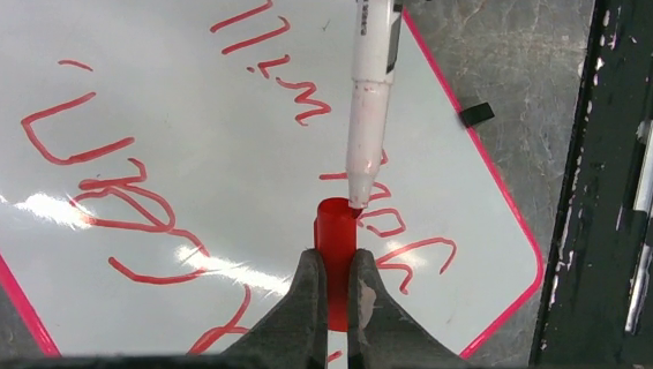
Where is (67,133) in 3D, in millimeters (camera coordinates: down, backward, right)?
(-25, -254, -129)

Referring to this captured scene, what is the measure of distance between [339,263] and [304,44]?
0.732 feet

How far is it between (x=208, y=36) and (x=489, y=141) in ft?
0.742

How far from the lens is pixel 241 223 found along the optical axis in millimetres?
280

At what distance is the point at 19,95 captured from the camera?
24.9cm

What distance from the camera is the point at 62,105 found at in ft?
0.840

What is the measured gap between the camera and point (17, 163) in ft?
0.793

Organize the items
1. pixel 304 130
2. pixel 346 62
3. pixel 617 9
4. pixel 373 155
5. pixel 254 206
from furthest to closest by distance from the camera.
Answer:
1. pixel 617 9
2. pixel 346 62
3. pixel 304 130
4. pixel 254 206
5. pixel 373 155

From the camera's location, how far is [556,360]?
39.7cm

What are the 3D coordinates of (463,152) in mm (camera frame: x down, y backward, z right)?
(-23, -360, 100)

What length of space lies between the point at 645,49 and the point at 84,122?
38.6 cm

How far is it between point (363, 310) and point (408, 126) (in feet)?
0.862

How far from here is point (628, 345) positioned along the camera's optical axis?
38.4 cm

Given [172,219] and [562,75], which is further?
[562,75]

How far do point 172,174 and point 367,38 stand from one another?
7.43 inches

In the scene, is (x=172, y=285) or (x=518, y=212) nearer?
(x=172, y=285)

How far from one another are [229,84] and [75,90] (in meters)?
0.081

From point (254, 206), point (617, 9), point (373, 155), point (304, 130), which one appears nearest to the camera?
point (373, 155)

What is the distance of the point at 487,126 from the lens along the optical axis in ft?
1.284

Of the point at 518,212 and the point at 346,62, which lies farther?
the point at 518,212

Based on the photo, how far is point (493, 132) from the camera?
15.40 inches

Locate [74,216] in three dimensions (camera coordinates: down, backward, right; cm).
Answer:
(1.6, -24.6, -12.2)

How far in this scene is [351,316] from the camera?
0.093 metres
